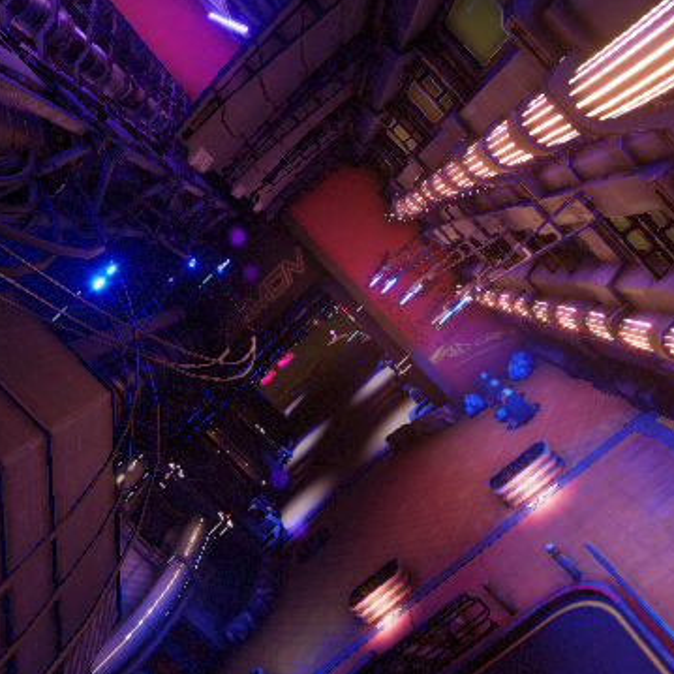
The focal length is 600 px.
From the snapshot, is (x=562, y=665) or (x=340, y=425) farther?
(x=340, y=425)

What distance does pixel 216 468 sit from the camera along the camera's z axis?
3767 cm

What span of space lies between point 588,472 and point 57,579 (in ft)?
49.5

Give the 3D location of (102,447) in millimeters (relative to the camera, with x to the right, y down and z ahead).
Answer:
(-4455, 2104, 10793)

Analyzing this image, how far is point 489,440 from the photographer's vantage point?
24.8 meters

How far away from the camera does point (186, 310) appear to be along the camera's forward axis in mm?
28366

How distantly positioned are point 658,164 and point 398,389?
1246 inches

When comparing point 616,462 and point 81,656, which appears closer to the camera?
point 81,656

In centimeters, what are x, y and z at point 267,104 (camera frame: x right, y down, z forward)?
(-137, -434, 1136)

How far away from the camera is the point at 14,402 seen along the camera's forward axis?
834 cm

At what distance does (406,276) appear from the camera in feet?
91.9

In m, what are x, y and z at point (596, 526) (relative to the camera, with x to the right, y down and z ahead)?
(6.55, 4.94, 16.28)

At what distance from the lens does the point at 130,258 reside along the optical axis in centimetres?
2979

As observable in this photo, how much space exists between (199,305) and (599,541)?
20.7 metres

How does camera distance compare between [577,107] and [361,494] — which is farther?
[361,494]

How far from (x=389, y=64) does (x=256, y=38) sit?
5.37 metres

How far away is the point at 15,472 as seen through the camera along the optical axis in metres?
7.52

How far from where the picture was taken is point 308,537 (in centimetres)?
3040

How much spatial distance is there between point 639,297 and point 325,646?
15.5 metres

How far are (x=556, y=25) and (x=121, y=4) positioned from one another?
24772 mm

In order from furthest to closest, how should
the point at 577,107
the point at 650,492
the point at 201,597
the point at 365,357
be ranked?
1. the point at 365,357
2. the point at 201,597
3. the point at 650,492
4. the point at 577,107

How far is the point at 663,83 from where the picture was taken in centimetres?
643

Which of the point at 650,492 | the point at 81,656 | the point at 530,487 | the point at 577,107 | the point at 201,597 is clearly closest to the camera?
the point at 577,107
